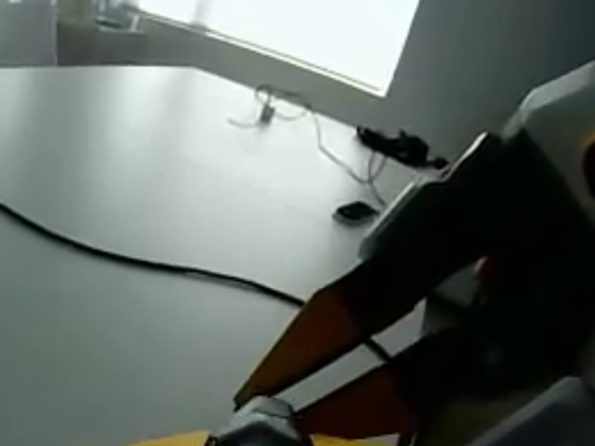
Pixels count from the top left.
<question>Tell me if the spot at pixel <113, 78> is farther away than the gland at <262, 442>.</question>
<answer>Yes.</answer>
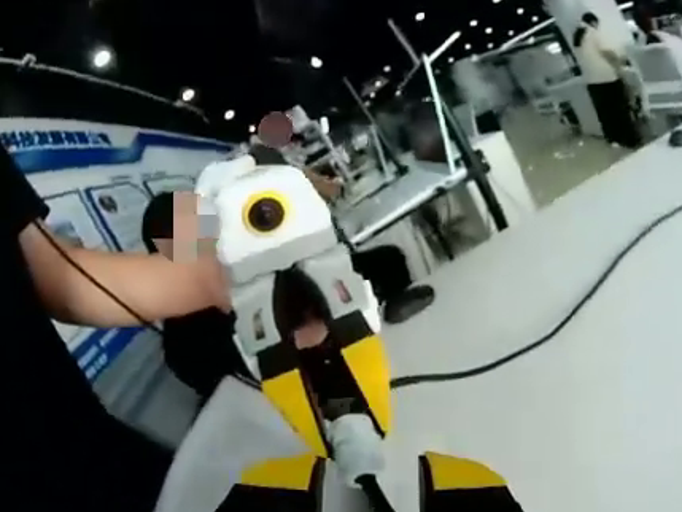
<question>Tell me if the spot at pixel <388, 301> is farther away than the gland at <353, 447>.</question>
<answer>Yes.</answer>
